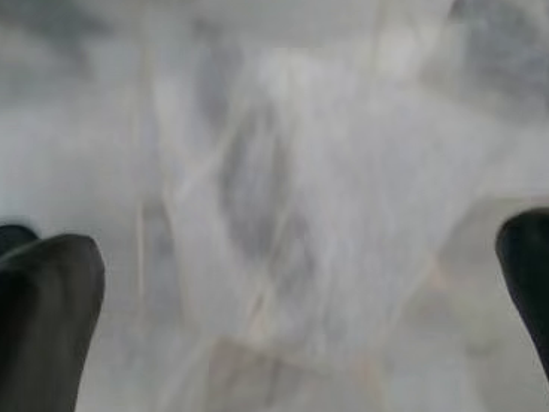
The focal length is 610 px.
Next, the distance between point x=215, y=58 and point x=234, y=308. Measure in centimetres.
~26.8 centimeters.
What's the distance to point x=340, y=272 from the camera position, in centimetres?
~66.6 centimeters.
Give the depth of point x=30, y=139 relative to the camera. Measure in centimetres.
~59.2 centimeters.
Compute the depth of point x=224, y=312 in camera coordinates. Measure in centimetres.
~64.0 centimeters.
Tell me how far into the scene point x=135, y=67 sits, measured from the camera. Measure in centimetres.
~61.8 centimeters.
What distance is point x=234, y=308 from the camera at, in centimetres?
~64.2 centimeters.
